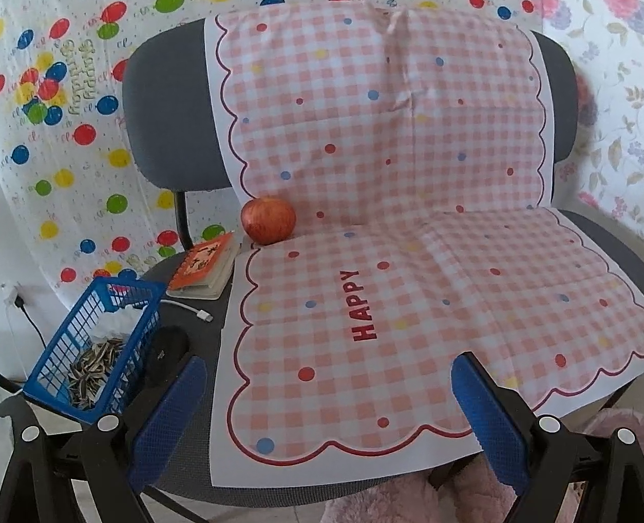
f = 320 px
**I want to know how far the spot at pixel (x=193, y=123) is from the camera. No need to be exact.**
~40 centimeters

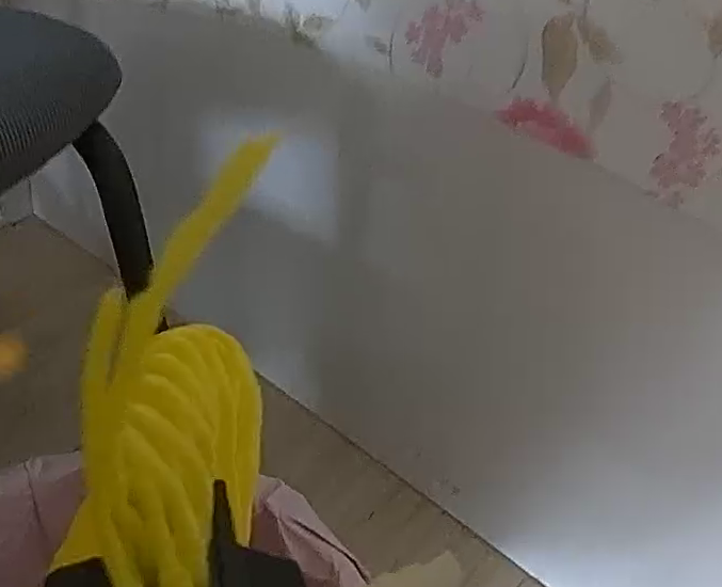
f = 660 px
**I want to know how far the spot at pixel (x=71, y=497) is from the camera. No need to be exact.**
~33 centimeters

